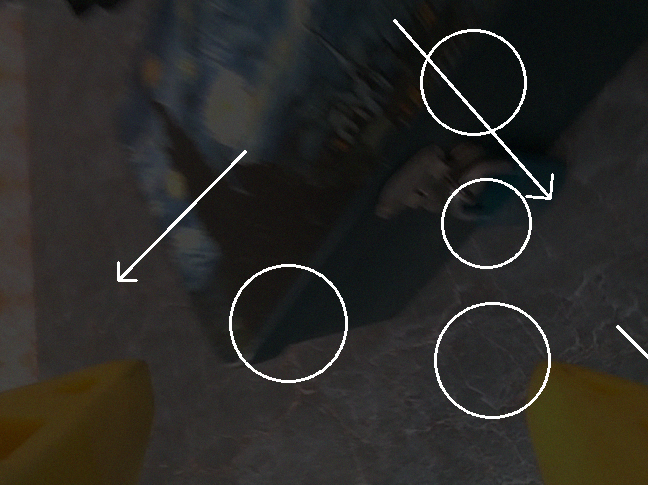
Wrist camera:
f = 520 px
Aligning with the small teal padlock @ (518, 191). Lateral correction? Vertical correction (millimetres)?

50 mm to the right and 10 mm up

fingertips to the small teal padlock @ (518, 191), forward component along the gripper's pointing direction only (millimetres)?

61 mm

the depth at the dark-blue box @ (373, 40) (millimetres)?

117 mm

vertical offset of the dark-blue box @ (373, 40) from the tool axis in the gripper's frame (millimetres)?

52 mm up

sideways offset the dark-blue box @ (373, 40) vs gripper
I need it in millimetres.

8 mm to the right

